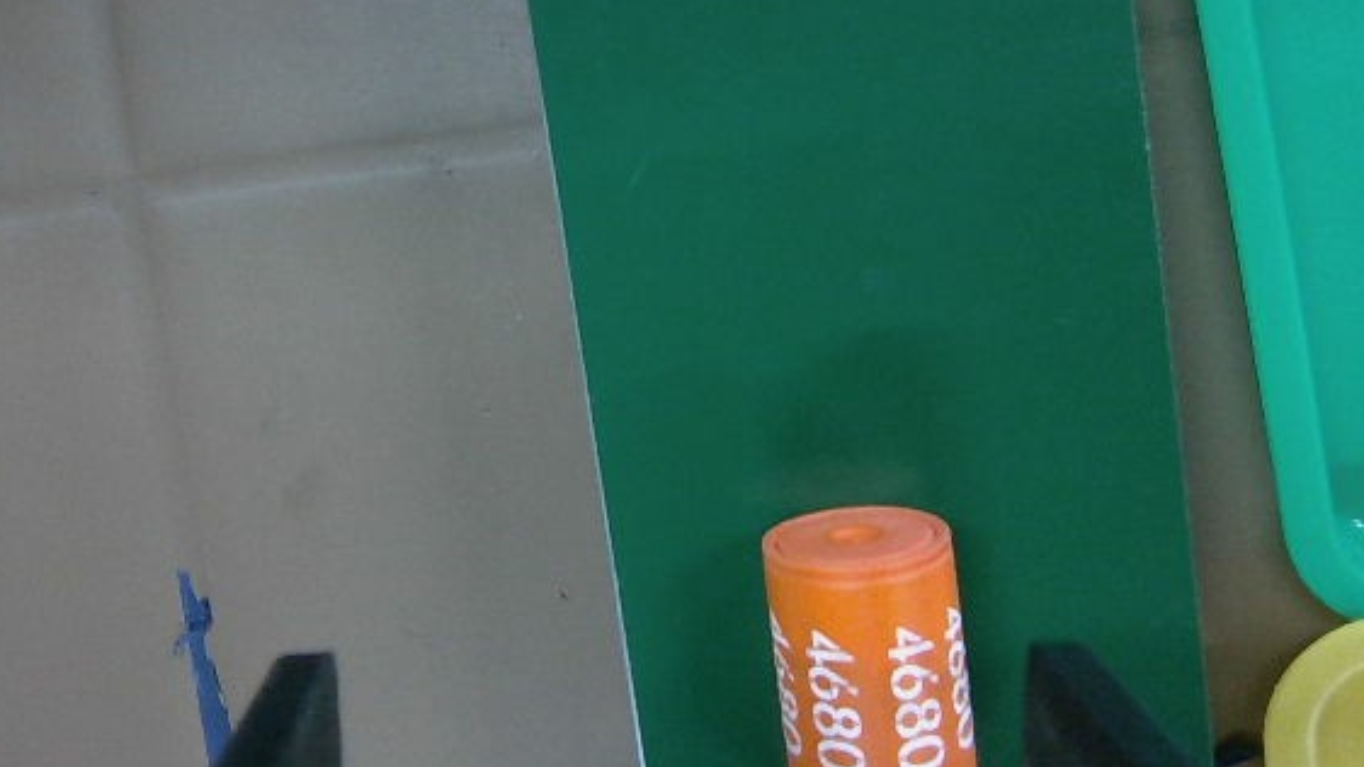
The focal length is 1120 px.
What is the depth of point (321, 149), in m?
0.372
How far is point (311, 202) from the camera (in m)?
0.375
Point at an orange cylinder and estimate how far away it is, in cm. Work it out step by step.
Location: (874, 671)
Endpoints: (780, 692), (968, 672)
Size in the image = sqrt((968 - 780)**2 + (692 - 672)**2) = 189 px
True size ~ 4.0 cm
Distance = focal length * true size / size in the image = 1120 * 4.0 / 189 = 23.7 cm
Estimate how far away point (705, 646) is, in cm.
30.0
